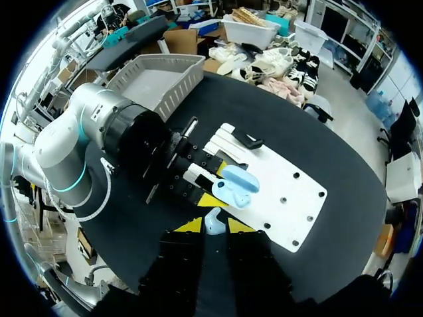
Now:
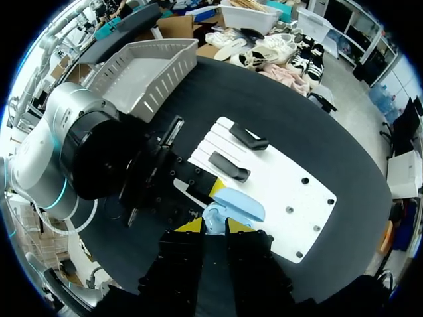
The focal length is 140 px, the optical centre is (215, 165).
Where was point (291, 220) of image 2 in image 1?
[285, 209]
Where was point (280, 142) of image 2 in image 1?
[274, 144]
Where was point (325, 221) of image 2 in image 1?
[318, 212]
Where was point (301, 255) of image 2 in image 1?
[297, 244]
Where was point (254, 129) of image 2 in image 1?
[252, 134]
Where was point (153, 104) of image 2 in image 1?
[166, 111]
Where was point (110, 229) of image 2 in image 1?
[118, 222]
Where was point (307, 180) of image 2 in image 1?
[297, 174]
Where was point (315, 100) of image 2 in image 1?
[312, 110]
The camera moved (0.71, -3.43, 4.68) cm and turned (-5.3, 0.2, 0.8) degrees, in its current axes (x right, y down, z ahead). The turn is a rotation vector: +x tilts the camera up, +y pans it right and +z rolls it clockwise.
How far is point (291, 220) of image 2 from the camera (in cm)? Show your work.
Same point in image 1: (285, 209)
Lens distortion: too large to triangulate
Depth by eye ≈ 21.2 cm
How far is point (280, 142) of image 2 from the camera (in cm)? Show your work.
Same point in image 1: (274, 144)
Lens distortion: too large to triangulate
Depth by eye ≈ 24.9 cm
